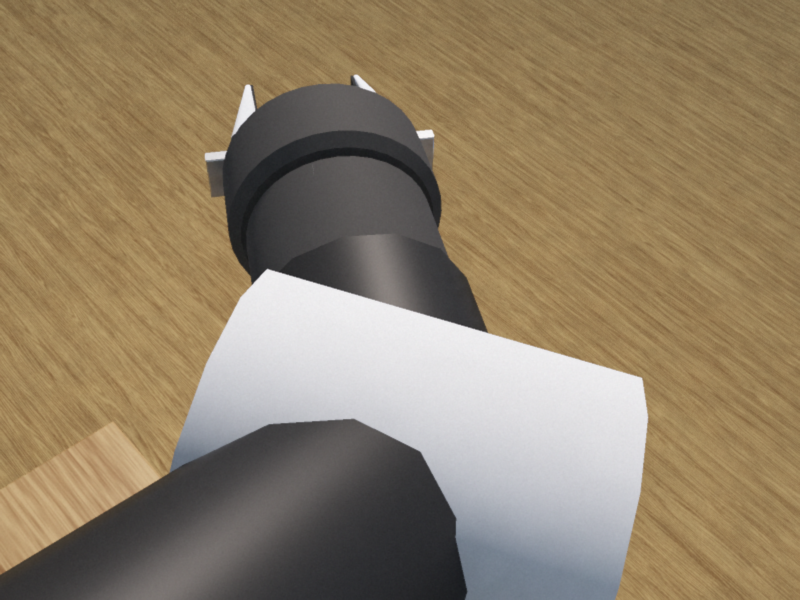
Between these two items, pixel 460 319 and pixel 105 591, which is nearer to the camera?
pixel 105 591

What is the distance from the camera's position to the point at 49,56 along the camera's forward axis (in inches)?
89.67

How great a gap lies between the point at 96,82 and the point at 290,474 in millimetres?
2233

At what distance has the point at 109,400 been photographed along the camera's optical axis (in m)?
1.652

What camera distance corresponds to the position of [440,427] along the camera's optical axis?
0.222 metres

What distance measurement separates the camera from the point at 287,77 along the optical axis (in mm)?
2350

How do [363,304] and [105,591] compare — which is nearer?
[105,591]

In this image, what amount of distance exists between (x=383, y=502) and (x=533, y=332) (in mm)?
1712

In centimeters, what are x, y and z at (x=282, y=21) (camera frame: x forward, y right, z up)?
(251.3, -32.2, 76.2)

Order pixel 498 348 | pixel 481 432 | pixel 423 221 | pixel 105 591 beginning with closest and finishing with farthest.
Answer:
pixel 105 591
pixel 481 432
pixel 498 348
pixel 423 221

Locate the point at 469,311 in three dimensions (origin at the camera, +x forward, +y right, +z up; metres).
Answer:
(0.286, 0.022, -0.004)

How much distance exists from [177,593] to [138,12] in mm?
2518

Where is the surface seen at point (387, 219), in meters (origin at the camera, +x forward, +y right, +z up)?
(0.303, -0.004, 0.027)

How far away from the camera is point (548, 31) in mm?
2659

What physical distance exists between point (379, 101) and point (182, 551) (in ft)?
0.732

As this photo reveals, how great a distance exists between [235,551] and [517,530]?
0.072 metres

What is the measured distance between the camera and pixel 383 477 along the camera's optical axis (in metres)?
0.208

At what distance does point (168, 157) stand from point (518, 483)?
1.990m

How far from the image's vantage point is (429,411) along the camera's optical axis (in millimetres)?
225

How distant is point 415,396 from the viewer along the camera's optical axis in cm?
22.7

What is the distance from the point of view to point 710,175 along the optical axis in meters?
2.315

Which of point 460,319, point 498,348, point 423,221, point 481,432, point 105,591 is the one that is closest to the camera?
point 105,591

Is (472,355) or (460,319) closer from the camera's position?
(472,355)
